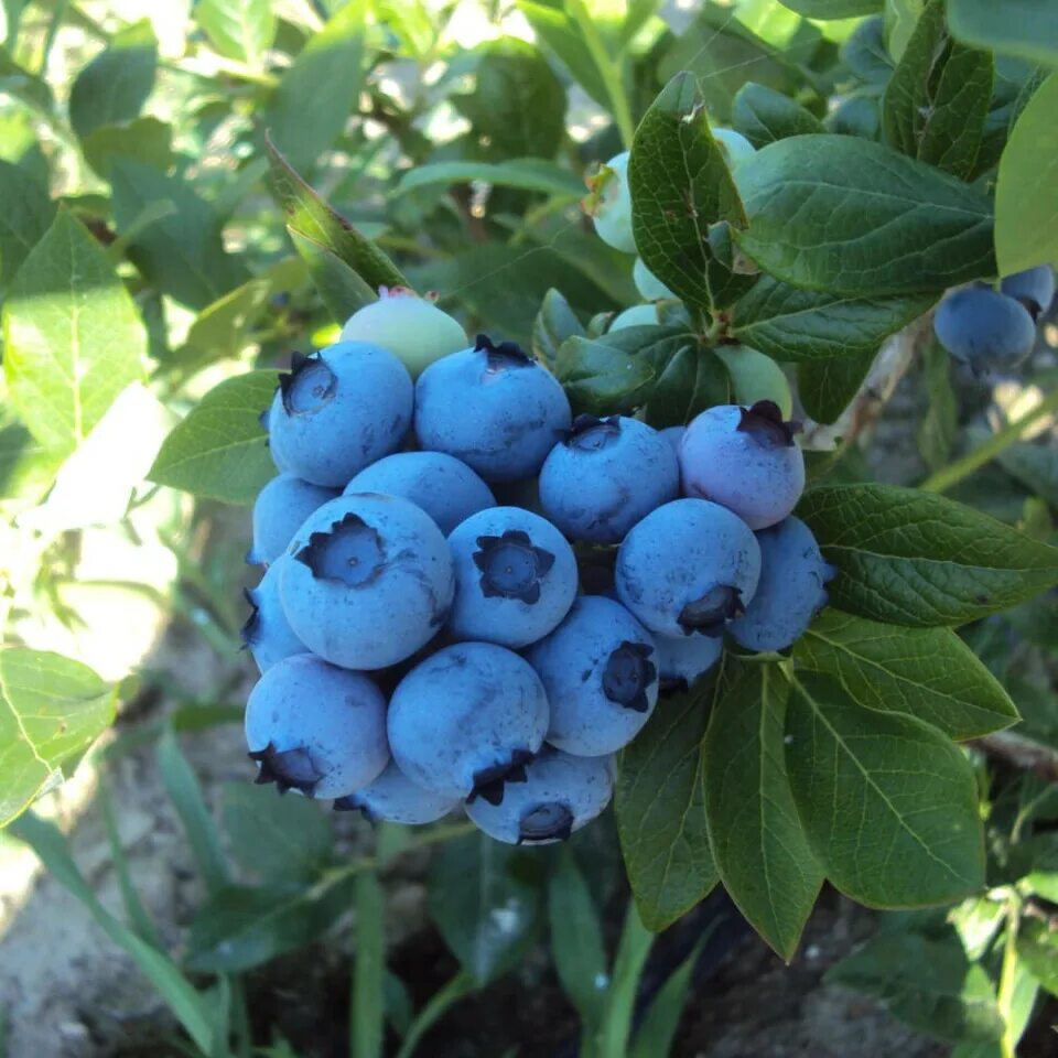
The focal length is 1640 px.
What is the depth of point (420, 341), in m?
0.189
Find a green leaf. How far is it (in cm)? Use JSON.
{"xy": [757, 807], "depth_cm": 19.8}
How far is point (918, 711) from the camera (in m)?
0.192
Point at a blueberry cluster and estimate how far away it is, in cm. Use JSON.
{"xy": [496, 573], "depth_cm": 16.4}
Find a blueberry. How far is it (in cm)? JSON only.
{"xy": [366, 581], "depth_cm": 15.9}
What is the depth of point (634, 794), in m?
0.198
